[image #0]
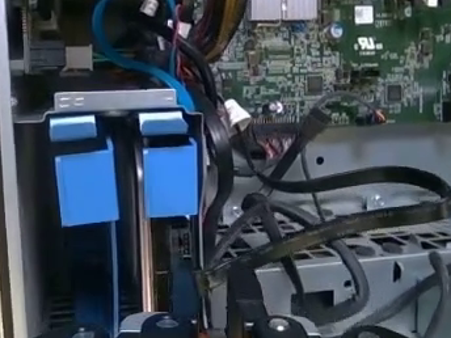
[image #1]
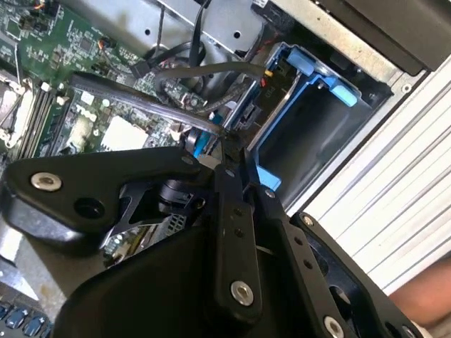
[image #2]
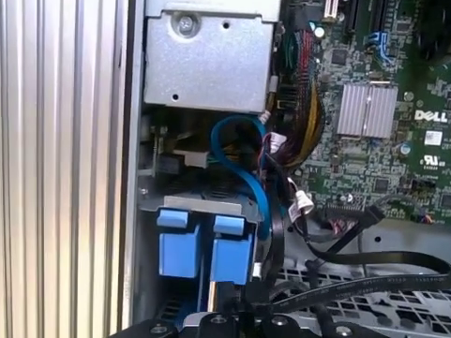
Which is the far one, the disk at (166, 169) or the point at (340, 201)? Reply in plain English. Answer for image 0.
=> The point at (340, 201) is further away.
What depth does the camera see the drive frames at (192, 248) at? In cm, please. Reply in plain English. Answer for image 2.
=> Somewhere near 21.1 cm.
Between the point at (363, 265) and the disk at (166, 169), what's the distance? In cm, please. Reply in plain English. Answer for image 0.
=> 14.5 cm
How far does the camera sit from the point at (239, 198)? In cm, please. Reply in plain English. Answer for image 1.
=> I'd say 10.0 cm.
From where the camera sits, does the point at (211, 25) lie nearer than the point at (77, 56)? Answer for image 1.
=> Yep
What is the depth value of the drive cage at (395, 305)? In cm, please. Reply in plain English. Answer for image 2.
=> I'd estimate 30.3 cm.
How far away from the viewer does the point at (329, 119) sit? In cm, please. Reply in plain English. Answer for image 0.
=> 32.7 cm from the camera.
